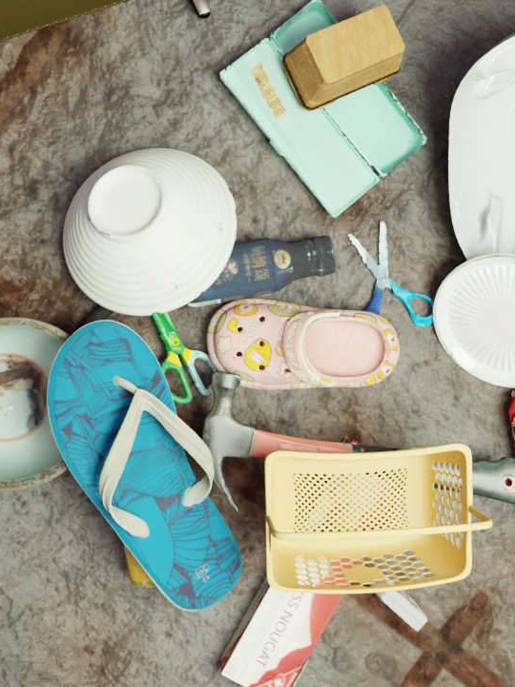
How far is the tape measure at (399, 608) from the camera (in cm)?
90.7
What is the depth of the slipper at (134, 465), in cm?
80.5
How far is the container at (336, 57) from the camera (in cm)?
85.8
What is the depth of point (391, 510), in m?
0.710
